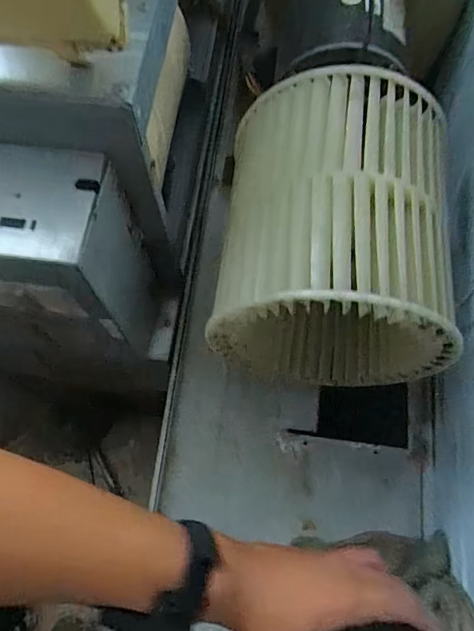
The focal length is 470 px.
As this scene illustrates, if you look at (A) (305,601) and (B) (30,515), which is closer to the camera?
(B) (30,515)

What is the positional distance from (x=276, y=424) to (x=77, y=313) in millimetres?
254

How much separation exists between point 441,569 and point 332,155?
38.7 centimetres

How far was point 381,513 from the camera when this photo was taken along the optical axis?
20.07 inches

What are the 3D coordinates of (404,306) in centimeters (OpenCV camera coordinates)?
(11.0, -0.6, 31.3)

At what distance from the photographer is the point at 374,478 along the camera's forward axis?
1.728ft

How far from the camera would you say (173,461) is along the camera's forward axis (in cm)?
52.8

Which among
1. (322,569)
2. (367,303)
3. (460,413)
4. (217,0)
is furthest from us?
(217,0)

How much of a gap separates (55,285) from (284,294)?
0.660 feet

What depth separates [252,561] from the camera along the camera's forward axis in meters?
0.339

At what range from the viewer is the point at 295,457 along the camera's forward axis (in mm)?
530

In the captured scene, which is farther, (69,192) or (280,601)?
(69,192)

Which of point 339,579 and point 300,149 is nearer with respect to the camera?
point 339,579

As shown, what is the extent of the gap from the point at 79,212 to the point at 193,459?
0.984 feet

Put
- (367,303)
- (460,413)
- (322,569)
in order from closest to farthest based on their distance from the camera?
(367,303) → (322,569) → (460,413)

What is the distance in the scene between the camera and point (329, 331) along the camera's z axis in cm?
46.6

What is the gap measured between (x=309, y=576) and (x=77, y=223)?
1.050 feet

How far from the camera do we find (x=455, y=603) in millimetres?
390

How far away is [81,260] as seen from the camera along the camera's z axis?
14.36 inches

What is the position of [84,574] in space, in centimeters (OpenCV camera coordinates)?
(-9.4, 16.0, 28.6)

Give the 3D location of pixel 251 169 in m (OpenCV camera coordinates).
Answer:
(0.012, -0.125, 0.409)

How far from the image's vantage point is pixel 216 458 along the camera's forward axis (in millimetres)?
531

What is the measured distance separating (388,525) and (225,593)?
0.250 m
